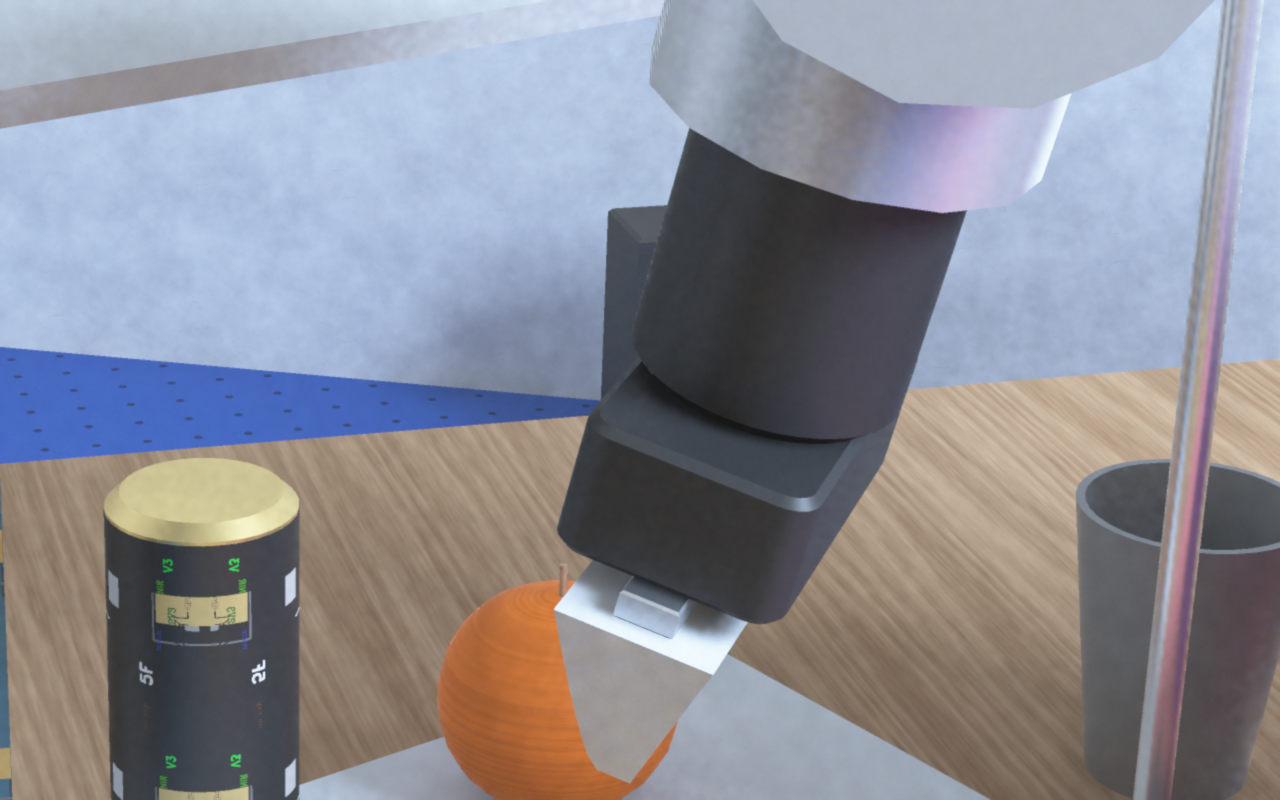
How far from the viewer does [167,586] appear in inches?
33.03

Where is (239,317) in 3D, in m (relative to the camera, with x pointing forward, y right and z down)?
(3.394, -0.433, -0.089)

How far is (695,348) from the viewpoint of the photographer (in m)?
0.576

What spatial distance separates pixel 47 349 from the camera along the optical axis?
3440 mm

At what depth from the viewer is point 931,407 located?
132.7cm

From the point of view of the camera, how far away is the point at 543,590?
3.147 ft

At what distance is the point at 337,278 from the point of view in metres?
3.362

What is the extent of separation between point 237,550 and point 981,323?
2.488 meters

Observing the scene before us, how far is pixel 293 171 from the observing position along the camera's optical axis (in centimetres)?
332.5

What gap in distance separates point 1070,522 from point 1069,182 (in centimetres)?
202.8

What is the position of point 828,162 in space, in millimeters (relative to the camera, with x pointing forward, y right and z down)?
(541, 33, -41)

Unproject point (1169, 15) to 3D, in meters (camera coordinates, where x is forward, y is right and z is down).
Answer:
(0.507, 0.086, -0.062)

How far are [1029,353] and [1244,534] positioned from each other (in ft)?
7.435

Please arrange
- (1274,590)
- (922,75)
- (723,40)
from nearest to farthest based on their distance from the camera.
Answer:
(922,75) → (723,40) → (1274,590)

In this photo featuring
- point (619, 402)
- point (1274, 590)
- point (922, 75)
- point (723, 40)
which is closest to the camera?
point (922, 75)

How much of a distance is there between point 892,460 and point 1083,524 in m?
0.281

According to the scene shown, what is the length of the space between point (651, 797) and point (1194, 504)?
7.94 inches

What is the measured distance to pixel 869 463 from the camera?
0.617 meters

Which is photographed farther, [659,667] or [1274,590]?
[1274,590]

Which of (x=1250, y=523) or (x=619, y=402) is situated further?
(x=1250, y=523)

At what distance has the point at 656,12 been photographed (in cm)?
71.0

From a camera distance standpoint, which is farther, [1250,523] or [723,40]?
[1250,523]

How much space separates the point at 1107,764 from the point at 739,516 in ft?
1.566
